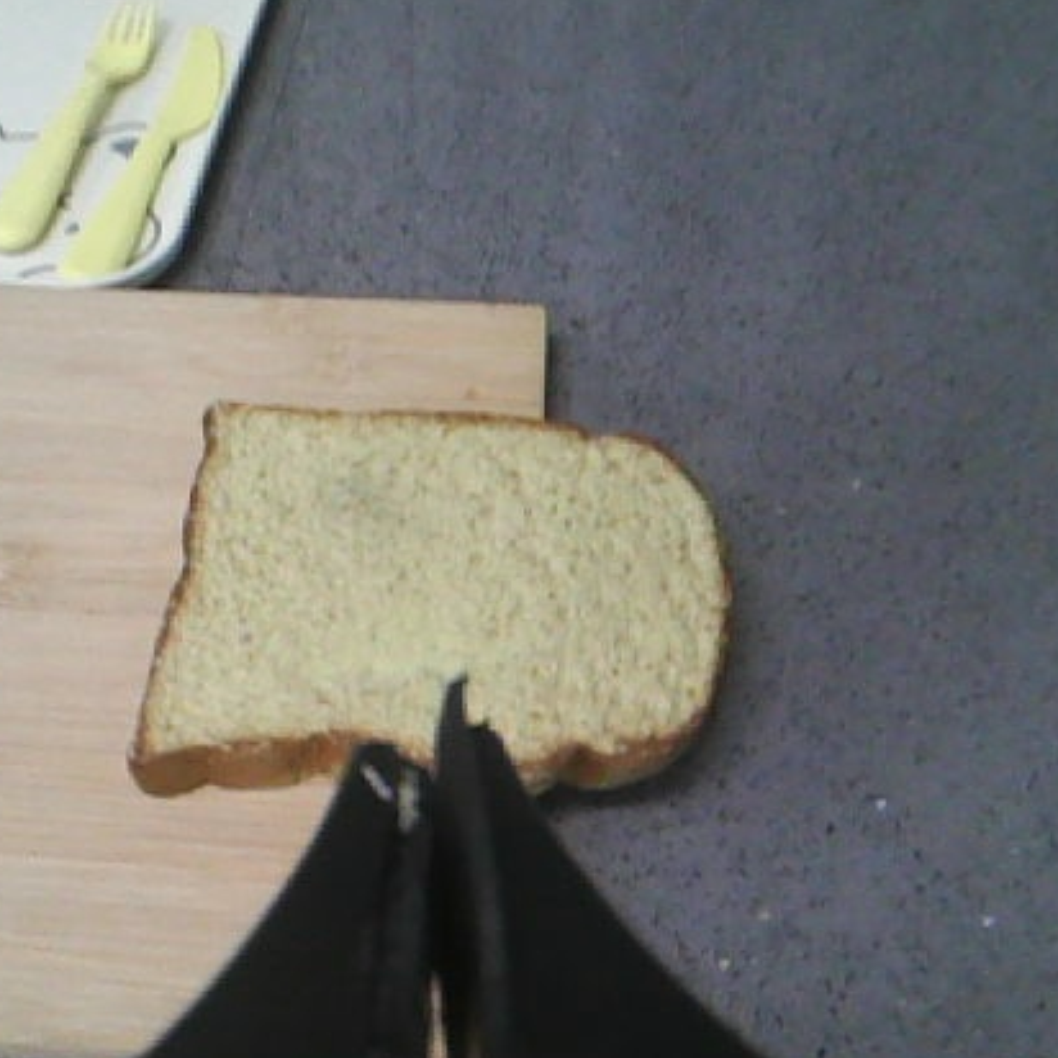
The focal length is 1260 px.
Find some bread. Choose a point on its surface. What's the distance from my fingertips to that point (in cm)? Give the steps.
Where the fingertips would meet: pixel (437, 835), depth: about 11.7 cm
Bread: pixel (376, 555), depth: about 32.6 cm
Forward = object depth - fingertip depth = 32.6 - 11.7 = 20.9 cm
Right of the fingertips: about -1.1 cm
Down from the fingertips: about -1.5 cm
Total distance = sqrt(forward^2 + right^2 + down^2) = sqrt(20.9^2 + (-1.1)^2 + (-1.5)^2) = 21.0 cm
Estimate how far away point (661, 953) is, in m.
0.294
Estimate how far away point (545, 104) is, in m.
0.510
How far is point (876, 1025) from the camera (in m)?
0.282
